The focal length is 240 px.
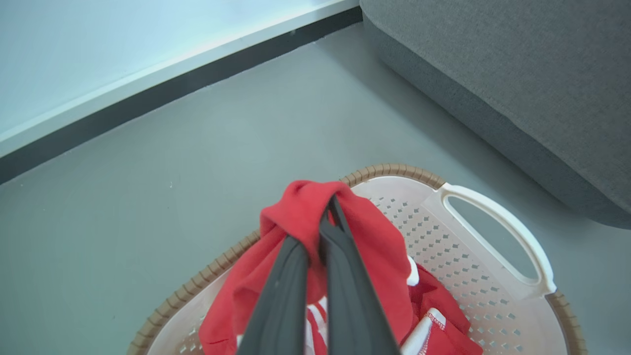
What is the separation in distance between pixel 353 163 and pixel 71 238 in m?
0.421

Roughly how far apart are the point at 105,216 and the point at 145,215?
5.5 cm

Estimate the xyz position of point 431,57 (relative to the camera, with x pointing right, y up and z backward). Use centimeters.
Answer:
(17.0, 19.5, -35.2)

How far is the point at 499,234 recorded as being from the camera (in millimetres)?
367

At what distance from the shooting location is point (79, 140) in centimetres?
37.6

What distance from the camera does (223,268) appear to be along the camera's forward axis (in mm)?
186

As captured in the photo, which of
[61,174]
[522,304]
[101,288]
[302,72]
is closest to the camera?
[522,304]

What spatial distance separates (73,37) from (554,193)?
2.289 ft

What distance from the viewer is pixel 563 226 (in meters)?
0.379

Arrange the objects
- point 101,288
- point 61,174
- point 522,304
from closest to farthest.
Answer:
point 522,304
point 101,288
point 61,174

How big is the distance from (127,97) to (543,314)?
1.937ft

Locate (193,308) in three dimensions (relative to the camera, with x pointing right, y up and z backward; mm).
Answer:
(-104, -101, -195)

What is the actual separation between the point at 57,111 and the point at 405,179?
0.494m

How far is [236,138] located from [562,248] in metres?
0.562

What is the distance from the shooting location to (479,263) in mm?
223

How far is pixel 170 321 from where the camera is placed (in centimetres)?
17.5

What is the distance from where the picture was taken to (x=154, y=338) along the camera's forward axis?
163mm

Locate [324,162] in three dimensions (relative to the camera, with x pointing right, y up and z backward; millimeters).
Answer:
(11, 42, -399)

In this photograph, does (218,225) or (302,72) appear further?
(302,72)

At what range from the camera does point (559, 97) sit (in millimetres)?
258

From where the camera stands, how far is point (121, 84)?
1.171 feet

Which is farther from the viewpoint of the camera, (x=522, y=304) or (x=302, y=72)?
(x=302, y=72)

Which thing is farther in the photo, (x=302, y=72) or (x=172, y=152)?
(x=302, y=72)
